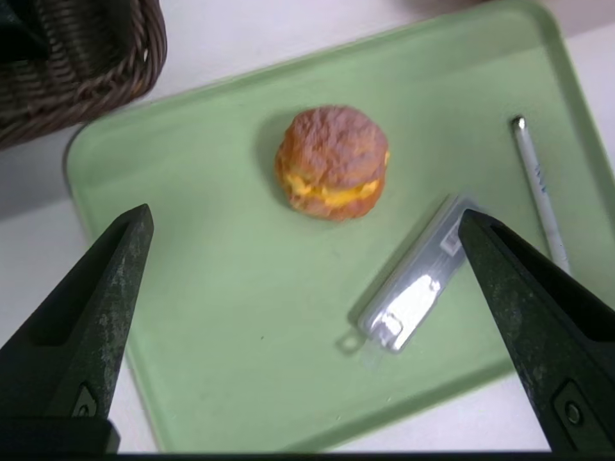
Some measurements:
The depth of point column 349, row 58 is 32 centimetres.
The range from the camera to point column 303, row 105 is 31 centimetres.
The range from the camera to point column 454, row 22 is 33 centimetres.
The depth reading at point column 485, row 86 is 34 centimetres.
